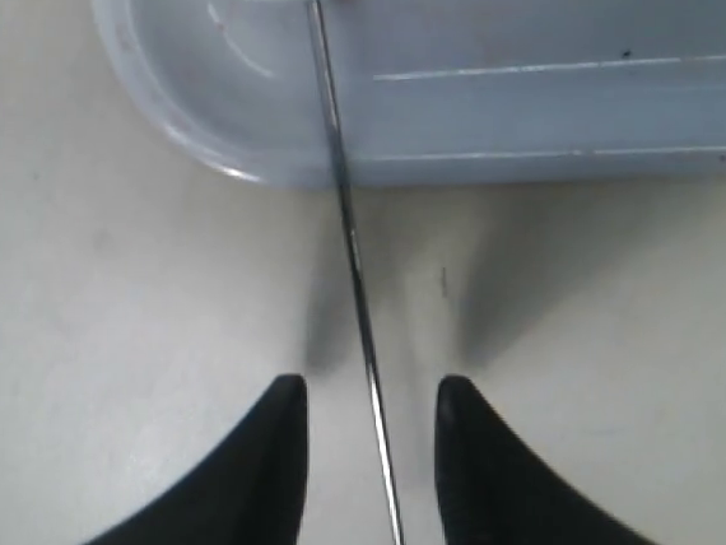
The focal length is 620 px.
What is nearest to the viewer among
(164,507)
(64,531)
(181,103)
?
(164,507)

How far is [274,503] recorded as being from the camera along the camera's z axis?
0.09 meters

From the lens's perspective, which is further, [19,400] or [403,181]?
[19,400]

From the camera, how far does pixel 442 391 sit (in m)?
0.11

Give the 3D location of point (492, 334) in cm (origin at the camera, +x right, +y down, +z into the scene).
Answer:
(2.7, 1.3, 13.3)

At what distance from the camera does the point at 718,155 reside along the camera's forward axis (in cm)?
11.1

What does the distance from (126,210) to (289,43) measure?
0.04 meters

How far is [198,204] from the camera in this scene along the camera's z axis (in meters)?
0.12

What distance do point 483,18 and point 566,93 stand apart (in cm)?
1.9

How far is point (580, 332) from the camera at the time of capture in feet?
0.44

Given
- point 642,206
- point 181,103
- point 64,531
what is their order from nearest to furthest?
point 181,103, point 642,206, point 64,531

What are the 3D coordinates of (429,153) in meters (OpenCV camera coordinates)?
(0.011, -0.020, 0.106)

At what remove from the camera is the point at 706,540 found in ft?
0.50

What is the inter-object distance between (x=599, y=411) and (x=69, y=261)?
0.380 feet

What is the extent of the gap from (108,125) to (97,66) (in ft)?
0.03

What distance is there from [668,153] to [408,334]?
6.0 cm

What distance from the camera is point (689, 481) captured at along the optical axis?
0.484 ft

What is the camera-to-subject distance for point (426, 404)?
13.8 cm

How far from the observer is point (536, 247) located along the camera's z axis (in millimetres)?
127

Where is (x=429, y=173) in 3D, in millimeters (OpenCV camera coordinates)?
(12, -17, 108)

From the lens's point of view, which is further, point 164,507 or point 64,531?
point 64,531

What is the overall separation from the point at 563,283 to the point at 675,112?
0.127 ft

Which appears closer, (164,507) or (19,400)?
(164,507)
